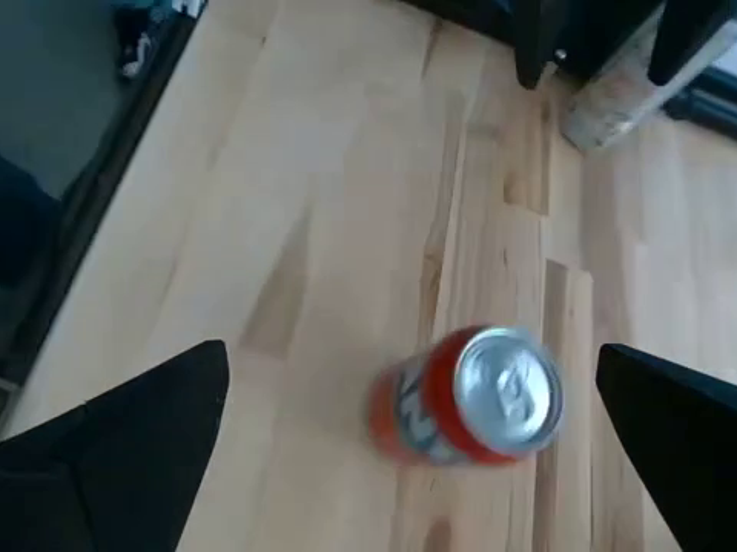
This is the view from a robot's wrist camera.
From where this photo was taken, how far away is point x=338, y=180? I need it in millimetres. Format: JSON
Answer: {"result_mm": 375}
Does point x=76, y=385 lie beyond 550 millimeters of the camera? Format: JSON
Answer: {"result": false}
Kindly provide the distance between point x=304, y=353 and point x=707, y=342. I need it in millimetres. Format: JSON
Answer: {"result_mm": 348}
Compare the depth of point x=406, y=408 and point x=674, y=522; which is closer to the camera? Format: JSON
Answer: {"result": "point x=674, y=522"}
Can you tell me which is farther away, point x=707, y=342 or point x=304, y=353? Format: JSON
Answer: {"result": "point x=707, y=342"}
